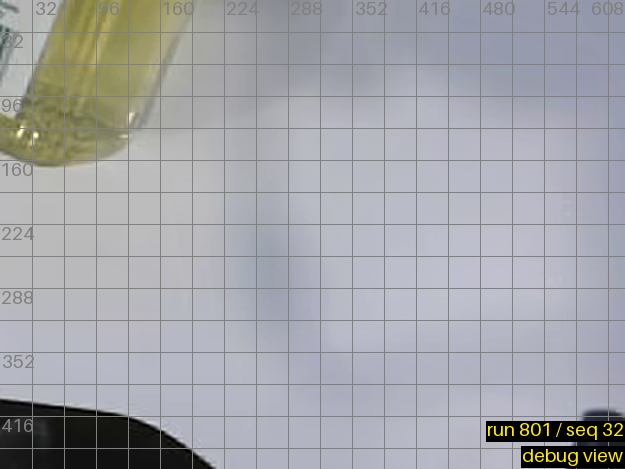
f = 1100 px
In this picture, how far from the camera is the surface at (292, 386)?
About 0.303 m.
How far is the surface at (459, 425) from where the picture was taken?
About 0.296 m.
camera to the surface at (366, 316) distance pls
About 0.296 m.
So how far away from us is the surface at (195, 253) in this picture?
About 0.302 m.
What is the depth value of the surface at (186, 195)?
About 0.300 m.
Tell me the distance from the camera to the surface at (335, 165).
About 0.291 m.
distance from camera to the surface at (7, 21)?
About 0.233 m.
